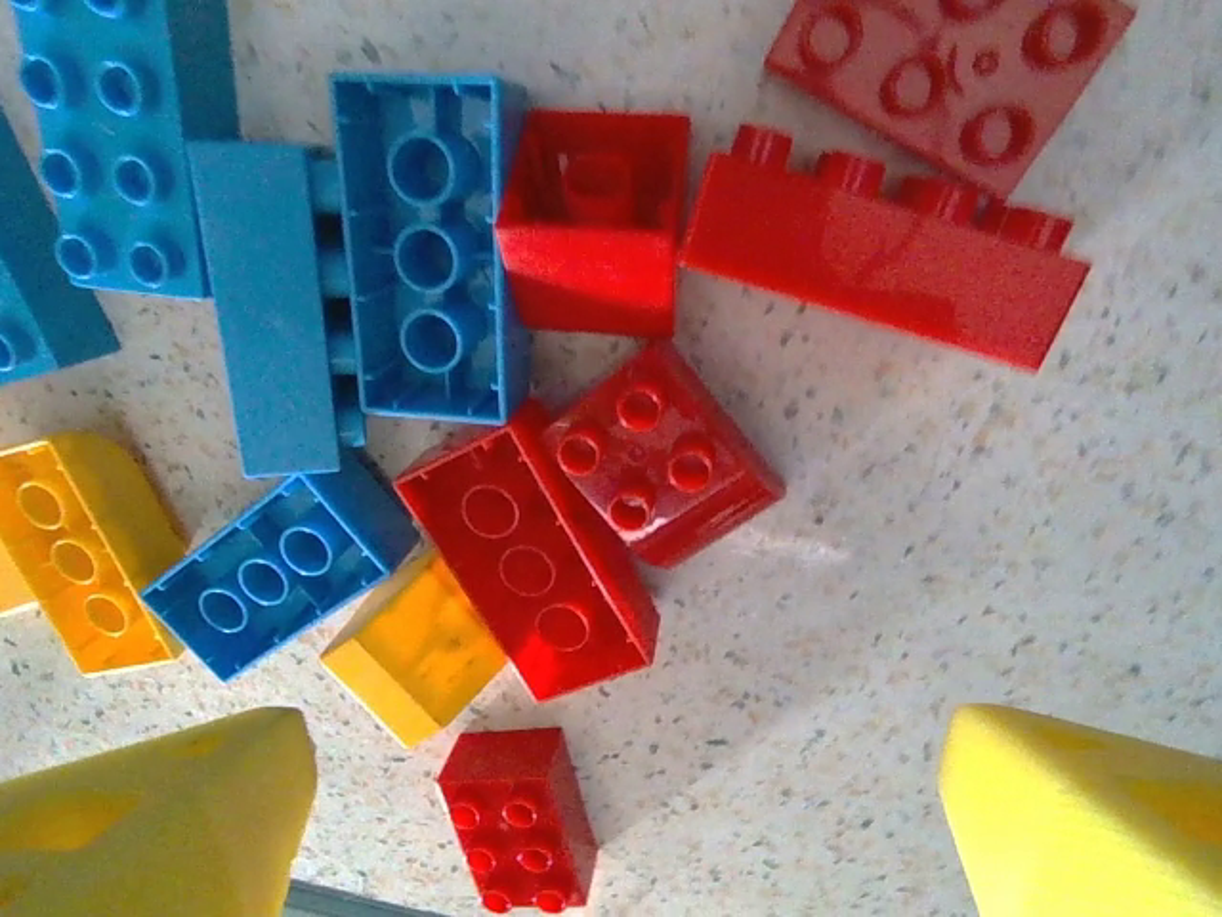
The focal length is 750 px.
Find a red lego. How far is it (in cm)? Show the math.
Location: (592, 209)
Edge pixels: (582, 329), (598, 112)
Span in the image = √((598 - 582)² + (329 - 112)²) = 218 px
Physical span ≈ 4.1 cm
Depth = focal length × physical span / span in the image = 750 × 4.1 / 218 = 14.1 cm
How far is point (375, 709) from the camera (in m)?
0.177
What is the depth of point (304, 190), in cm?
13.5
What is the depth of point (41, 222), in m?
0.168
